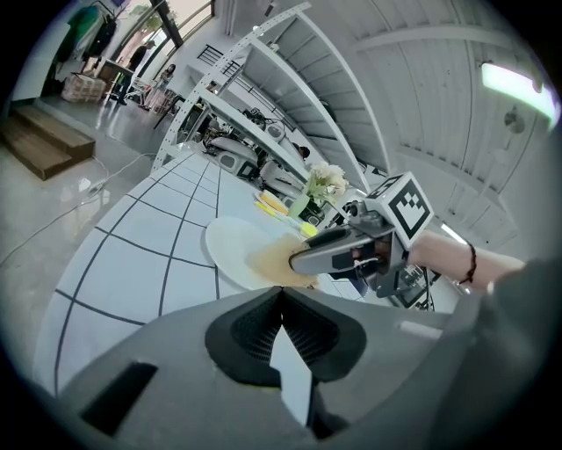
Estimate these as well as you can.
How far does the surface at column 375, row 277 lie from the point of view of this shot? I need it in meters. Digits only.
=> 0.150
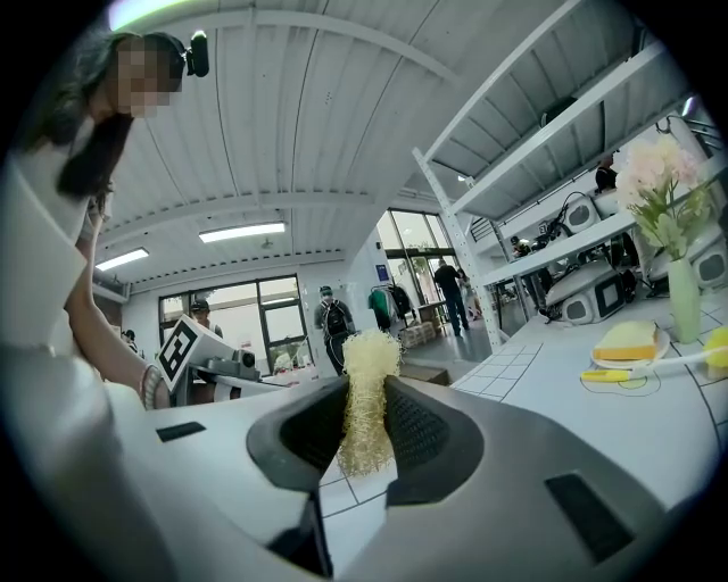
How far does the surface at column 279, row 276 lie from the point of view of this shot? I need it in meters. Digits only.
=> 3.711
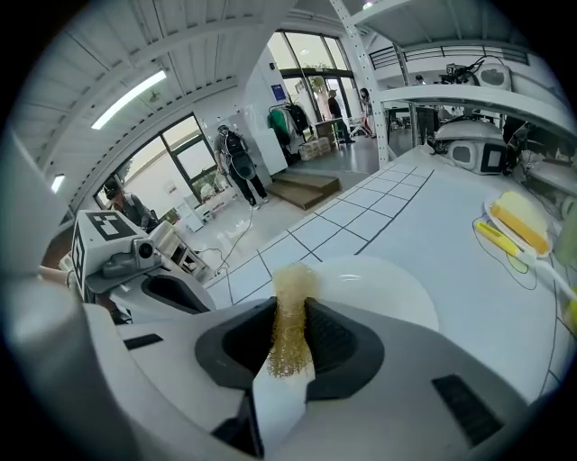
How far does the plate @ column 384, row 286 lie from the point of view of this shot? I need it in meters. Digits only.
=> 0.117
